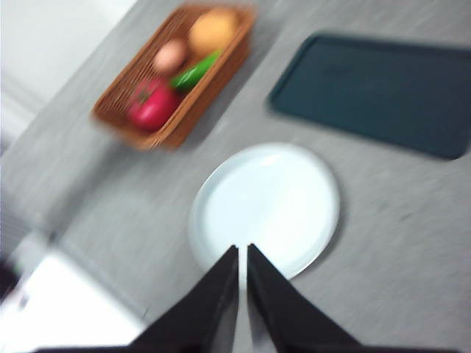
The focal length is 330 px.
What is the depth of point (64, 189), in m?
0.596
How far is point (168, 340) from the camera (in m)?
0.068
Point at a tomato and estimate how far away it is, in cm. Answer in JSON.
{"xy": [154, 102], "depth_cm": 49.8}
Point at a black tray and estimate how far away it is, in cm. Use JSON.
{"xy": [399, 93], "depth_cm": 42.3}
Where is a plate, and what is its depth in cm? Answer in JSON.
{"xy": [270, 198], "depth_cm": 42.4}
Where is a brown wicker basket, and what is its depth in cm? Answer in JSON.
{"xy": [110, 108], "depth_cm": 58.2}
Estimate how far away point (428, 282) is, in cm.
31.9
